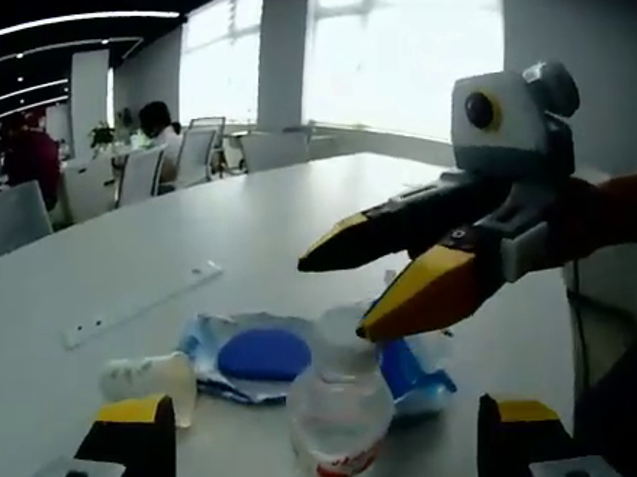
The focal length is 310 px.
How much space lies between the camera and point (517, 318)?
1.217ft

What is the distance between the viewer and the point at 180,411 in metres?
0.238

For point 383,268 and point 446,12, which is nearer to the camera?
point 383,268

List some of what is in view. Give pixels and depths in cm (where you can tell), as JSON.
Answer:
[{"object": "paper cup", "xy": [151, 377], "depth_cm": 23.3}, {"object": "white table", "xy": [254, 219], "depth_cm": 71.3}, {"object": "white power strip", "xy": [137, 306], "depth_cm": 41.0}, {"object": "clear water bottle", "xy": [338, 415]}]

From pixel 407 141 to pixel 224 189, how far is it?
1.699 m

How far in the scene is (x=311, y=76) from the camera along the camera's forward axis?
2638mm

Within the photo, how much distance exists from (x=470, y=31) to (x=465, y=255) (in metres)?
2.325

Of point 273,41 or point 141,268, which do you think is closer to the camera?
point 141,268

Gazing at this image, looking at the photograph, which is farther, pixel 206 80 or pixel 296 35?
pixel 206 80

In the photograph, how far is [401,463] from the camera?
20.8 cm

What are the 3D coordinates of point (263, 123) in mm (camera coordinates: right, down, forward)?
(-595, -1210, 3074)

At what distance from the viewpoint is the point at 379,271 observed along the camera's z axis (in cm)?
49.5

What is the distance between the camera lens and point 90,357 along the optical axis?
12.04 inches

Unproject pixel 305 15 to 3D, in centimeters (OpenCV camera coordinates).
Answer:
(-16.8, -209.6, 233.5)

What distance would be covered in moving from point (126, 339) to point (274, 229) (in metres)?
0.387

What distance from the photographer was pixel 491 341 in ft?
1.103

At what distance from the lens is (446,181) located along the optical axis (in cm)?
18.3

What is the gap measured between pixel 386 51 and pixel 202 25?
2699 mm
